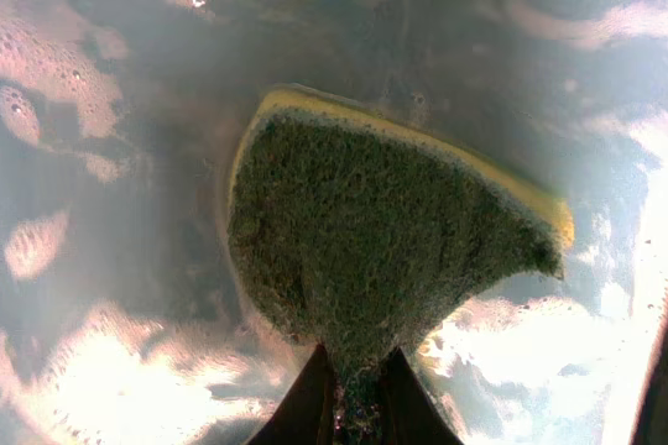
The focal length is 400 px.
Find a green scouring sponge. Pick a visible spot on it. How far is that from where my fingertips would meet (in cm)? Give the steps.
Where the fingertips would meet: at (352, 365), depth: about 9.5 cm
Green scouring sponge: at (382, 223), depth: about 8.1 cm
Forward = object depth - fingertip depth = 8.1 - 9.5 = -1.4 cm
Right of the fingertips: about 0.6 cm
Down from the fingertips: about -3.4 cm
Straight-line distance = sqrt(forward^2 + right^2 + down^2) = sqrt((-1.4)^2 + 0.6^2 + (-3.4)^2) = 3.7 cm
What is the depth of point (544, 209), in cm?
9.0
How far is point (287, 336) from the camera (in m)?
0.091
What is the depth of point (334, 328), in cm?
8.0
